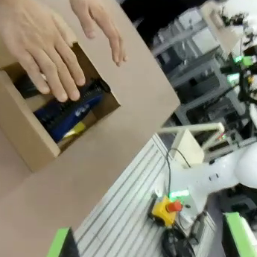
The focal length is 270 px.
I want to know how far the spot at pixel column 12, row 167 is from the camera. [millimetres] Just the number.
450

Which object has the greater depth, the spot at pixel column 172, row 217 or the spot at pixel column 168, row 132?
spot at pixel column 168, row 132

Between the spot at pixel column 1, row 248 and the spot at pixel column 128, row 101, which is nearer the lens?
spot at pixel column 1, row 248

